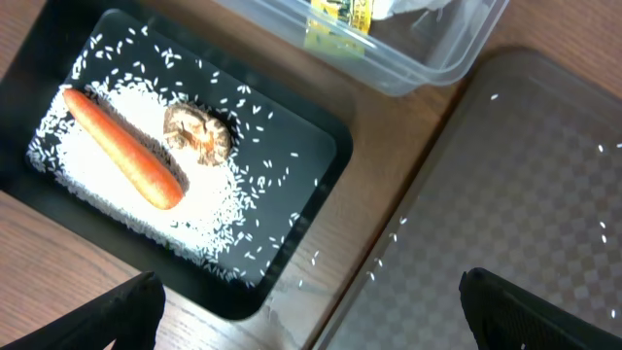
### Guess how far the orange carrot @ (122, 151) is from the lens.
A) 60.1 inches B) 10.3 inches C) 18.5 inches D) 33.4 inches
B) 10.3 inches

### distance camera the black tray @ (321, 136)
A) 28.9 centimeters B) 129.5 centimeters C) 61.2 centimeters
A) 28.9 centimeters

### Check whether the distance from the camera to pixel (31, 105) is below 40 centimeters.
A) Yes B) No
A) Yes

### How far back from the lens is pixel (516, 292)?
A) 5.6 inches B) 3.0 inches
B) 3.0 inches

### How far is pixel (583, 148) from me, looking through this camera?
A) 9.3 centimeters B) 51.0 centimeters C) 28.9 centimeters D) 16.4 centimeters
C) 28.9 centimeters

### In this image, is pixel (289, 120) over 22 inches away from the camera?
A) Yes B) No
B) No

